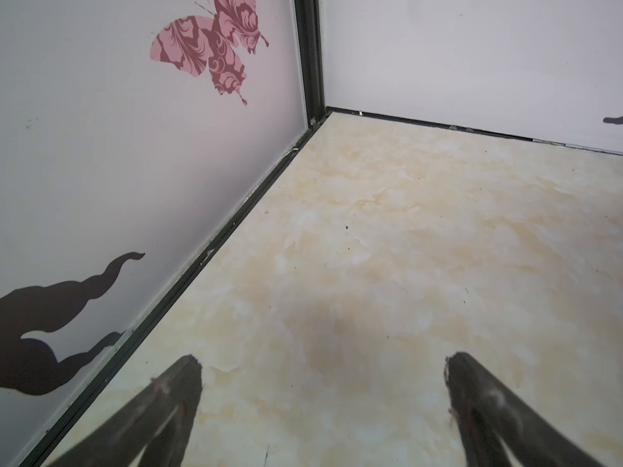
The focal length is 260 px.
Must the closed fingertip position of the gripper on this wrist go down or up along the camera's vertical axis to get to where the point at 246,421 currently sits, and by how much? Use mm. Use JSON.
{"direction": "down", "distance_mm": 85}

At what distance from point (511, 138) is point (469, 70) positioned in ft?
0.422

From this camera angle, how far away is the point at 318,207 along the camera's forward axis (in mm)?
336

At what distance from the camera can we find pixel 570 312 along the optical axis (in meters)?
0.223

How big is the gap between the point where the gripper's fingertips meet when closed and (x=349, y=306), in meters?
0.158

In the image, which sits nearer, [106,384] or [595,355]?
[595,355]

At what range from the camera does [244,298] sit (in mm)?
268

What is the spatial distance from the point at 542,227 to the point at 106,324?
1.601 ft

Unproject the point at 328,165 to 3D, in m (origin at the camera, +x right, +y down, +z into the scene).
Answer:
(0.026, -0.096, 0.388)

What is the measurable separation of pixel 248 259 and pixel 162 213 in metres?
0.117

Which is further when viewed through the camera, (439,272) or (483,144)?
(483,144)

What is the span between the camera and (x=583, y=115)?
0.362 meters

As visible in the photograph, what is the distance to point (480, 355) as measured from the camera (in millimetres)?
212

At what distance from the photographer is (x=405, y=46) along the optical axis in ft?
1.327

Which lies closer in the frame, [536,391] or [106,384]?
[536,391]

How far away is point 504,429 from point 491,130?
48.9 cm

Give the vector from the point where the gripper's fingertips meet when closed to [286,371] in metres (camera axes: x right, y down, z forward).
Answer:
(-0.023, 0.060, 0.125)

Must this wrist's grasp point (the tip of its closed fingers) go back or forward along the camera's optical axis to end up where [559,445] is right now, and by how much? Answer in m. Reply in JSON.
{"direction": "back", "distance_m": 0.038}

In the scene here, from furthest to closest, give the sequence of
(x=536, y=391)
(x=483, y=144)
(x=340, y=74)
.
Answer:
(x=340, y=74) > (x=483, y=144) > (x=536, y=391)

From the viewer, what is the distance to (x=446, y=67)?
39.8cm

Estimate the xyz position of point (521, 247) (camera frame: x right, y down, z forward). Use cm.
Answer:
(22.3, 1.4, 26.8)

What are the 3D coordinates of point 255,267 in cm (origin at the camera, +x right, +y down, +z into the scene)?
(-6.0, 3.4, 28.9)

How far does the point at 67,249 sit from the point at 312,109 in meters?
0.434

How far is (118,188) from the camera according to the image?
26.3 cm

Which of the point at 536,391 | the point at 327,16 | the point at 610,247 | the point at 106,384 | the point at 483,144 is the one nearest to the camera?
the point at 536,391

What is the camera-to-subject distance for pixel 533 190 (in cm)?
31.6

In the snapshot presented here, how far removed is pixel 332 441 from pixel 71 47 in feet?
1.110
